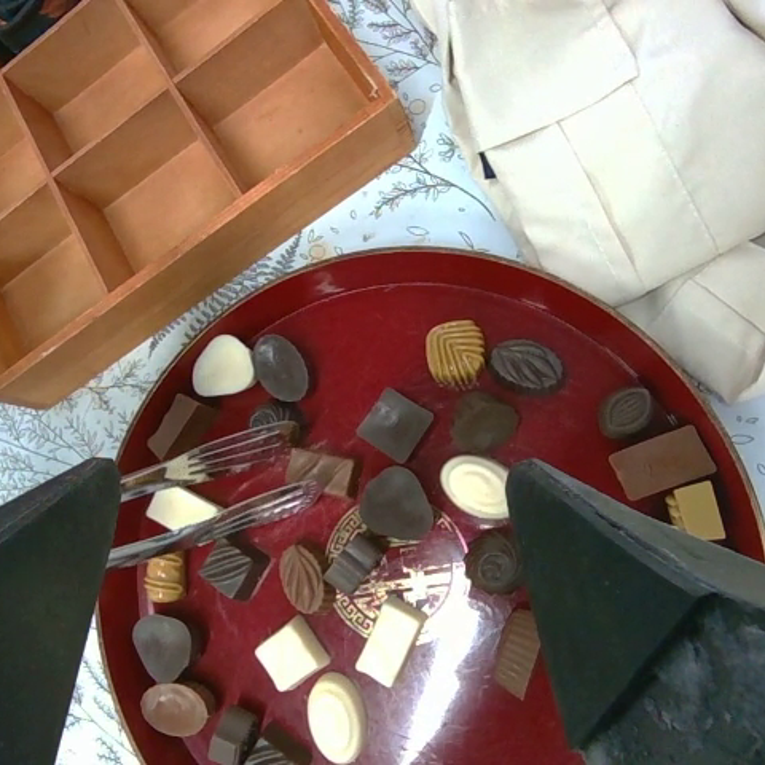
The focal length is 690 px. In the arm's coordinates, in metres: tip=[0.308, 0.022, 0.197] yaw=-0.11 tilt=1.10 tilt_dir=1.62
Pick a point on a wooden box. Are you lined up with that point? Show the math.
Wooden box: at (188, 120)
Going straight down, the gripper lands at: (433, 502)
Gap right in the image ≈ -0.114 m
Gap up in the image ≈ 0.198 m
Image right, in the arm's axes = (cos(yaw), sin(yaw)) = (cos(-0.11), sin(-0.11)) = (0.994, -0.110)
Image up, in the arm's axes = (-sin(yaw), cos(yaw)) = (0.110, 0.994)
Move = gap right · image right + gap up · image up = -0.114 · (0.994, -0.110) + 0.198 · (0.110, 0.994) = (-0.092, 0.209) m
Target = tip + move = (0.308, 0.022) + (-0.092, 0.209) = (0.216, 0.231) m
Length of the move = √((-0.092)² + 0.209²) = 0.228 m
Lined up (within 0.02 m)? 0.228 ≥ 0.02, so no
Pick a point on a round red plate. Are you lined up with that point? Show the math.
Round red plate: at (357, 306)
Going straight down, the gripper lands at: (433, 502)
Gap right in the image ≈ -0.036 m
Gap up in the image ≈ 0.100 m
Image right, in the arm's axes = (cos(yaw), sin(yaw)) = (cos(-0.11), sin(-0.11)) = (0.994, -0.110)
Image up, in the arm's axes = (-sin(yaw), cos(yaw)) = (0.110, 0.994)
Move = gap right · image right + gap up · image up = -0.036 · (0.994, -0.110) + 0.100 · (0.110, 0.994) = (-0.025, 0.103) m
Target = tip + move = (0.308, 0.022) + (-0.025, 0.103) = (0.283, 0.125) m
Length of the move = √((-0.025)² + 0.103²) = 0.106 m
Lined up (within 0.02 m)? 0.106 ≥ 0.02, so no
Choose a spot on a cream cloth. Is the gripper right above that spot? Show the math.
Cream cloth: at (738, 184)
Going straight down, the gripper lands at: (433, 502)
Gap right in the image ≈ 0.132 m
Gap up in the image ≈ 0.126 m
Image right, in the arm's axes = (cos(yaw), sin(yaw)) = (cos(-0.11), sin(-0.11)) = (0.994, -0.110)
Image up, in the arm's axes = (-sin(yaw), cos(yaw)) = (0.110, 0.994)
Move = gap right · image right + gap up · image up = 0.132 · (0.994, -0.110) + 0.126 · (0.110, 0.994) = (0.145, 0.111) m
Target = tip + move = (0.308, 0.022) + (0.145, 0.111) = (0.453, 0.133) m
Length of the move = √(0.145² + 0.111²) = 0.183 m
Lined up (within 0.02 m)? 0.183 ≥ 0.02, so no
